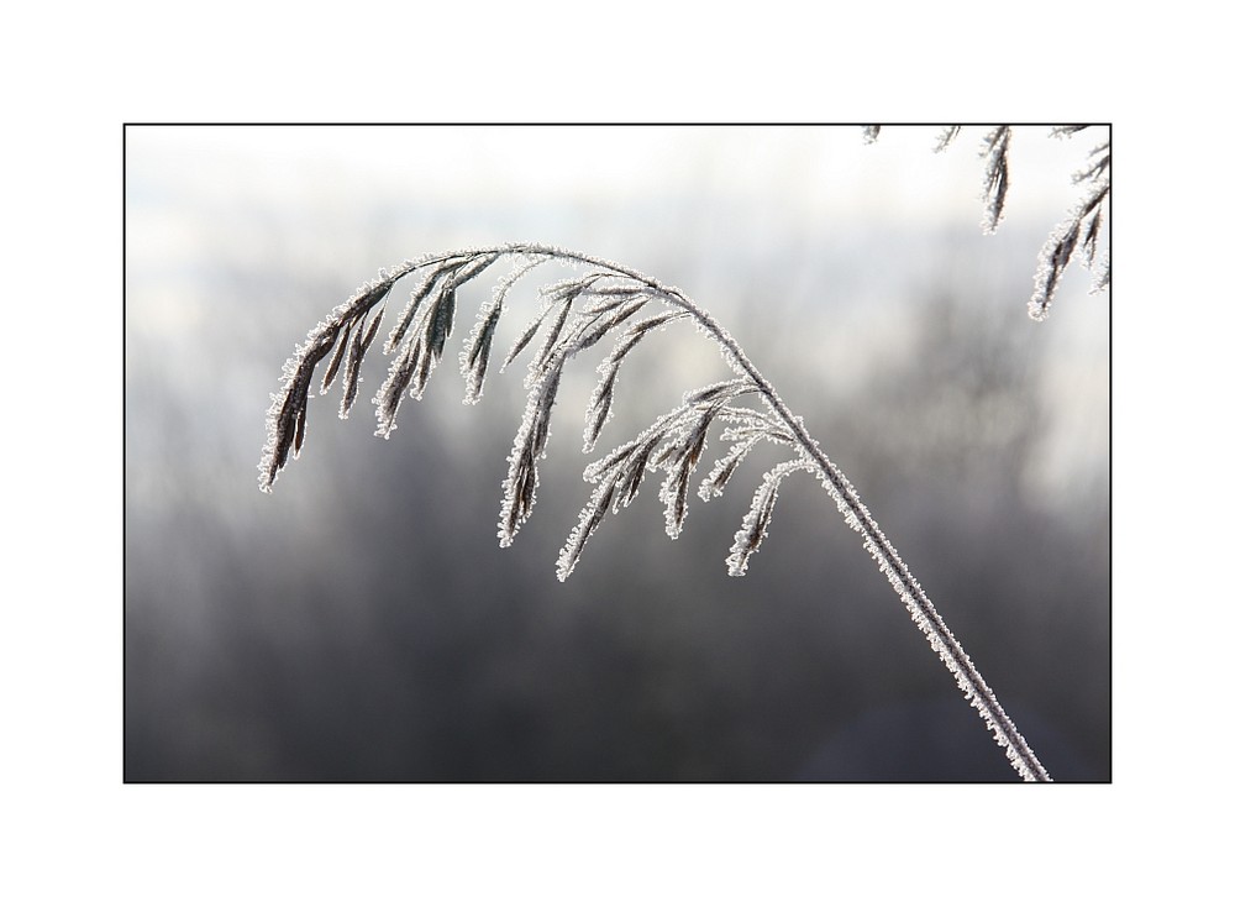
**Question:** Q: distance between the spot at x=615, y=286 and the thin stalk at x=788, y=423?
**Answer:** 3.3 cm.

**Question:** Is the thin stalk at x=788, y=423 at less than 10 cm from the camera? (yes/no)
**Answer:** No.

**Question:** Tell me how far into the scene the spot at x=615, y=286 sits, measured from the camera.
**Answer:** 16.1 cm.

